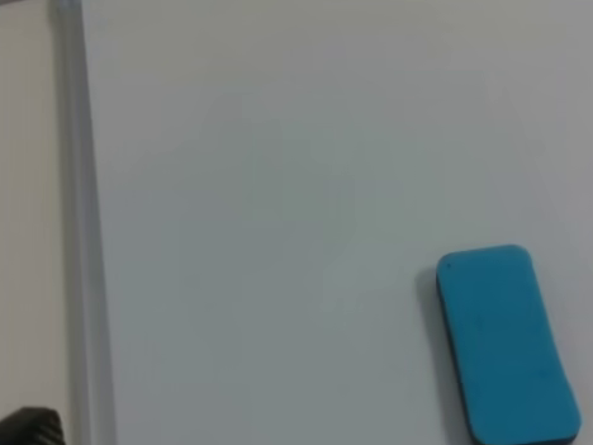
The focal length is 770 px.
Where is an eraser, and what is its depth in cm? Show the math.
Location: (508, 349)
Edges: (454, 363), (554, 340)
Size in the image = sqrt((554 - 454)^2 + (363 - 340)^2) = 103 px
Real size: about 5.2 cm
Distance from the camera = focal length * real size / size in the image = 770 * 5.2 / 103 = 38.9 cm
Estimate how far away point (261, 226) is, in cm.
44.1
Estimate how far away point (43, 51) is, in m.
0.54
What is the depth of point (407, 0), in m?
0.51
